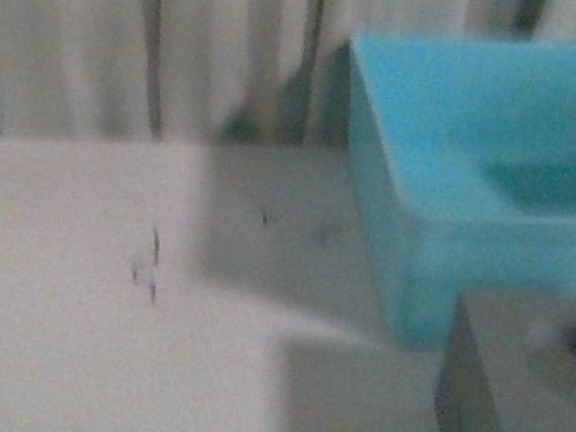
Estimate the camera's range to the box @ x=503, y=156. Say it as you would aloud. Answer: six hundred fifty-seven millimetres
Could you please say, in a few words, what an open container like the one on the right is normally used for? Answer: Holding or storing things
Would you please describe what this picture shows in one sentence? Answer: A blurry view shows a bright blue open container on a pale surface, with a grey object at the lower right and pale, curtain-like folds in the background.
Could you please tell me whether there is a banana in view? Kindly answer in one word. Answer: No
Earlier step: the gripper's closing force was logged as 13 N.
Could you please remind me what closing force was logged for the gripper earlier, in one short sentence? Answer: The logged closing force was 13 N.
